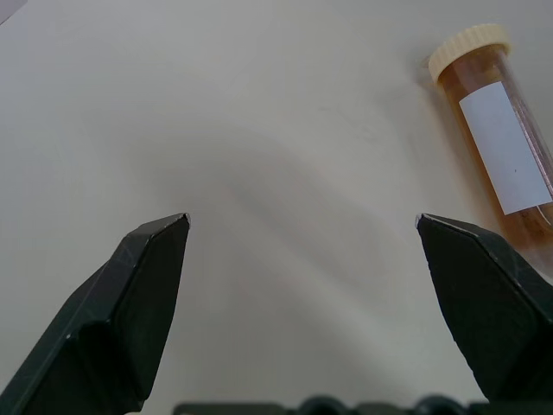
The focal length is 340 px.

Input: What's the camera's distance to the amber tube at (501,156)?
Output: About 5.7 inches from the camera.
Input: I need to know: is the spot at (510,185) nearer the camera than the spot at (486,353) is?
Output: no
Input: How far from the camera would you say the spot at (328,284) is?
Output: It's 5.7 inches away.
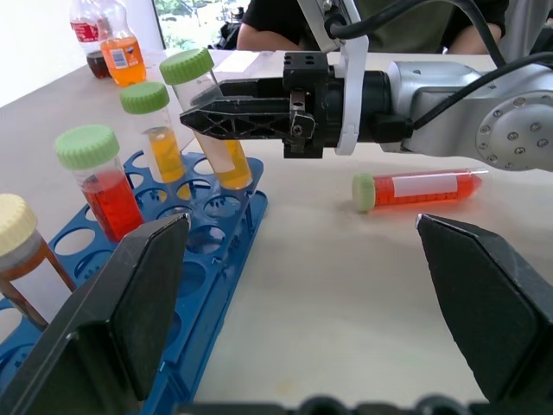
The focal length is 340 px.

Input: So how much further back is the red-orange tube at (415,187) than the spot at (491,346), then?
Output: The red-orange tube at (415,187) sits 8.9 inches further back.
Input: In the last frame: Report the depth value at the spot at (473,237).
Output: It's roughly 3.0 inches from the lens.
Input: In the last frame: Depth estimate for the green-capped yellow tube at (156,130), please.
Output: Roughly 10.5 inches.
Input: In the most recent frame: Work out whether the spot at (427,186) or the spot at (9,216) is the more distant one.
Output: My answer is the spot at (427,186).
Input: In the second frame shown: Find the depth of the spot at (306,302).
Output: Close to 9.7 inches.
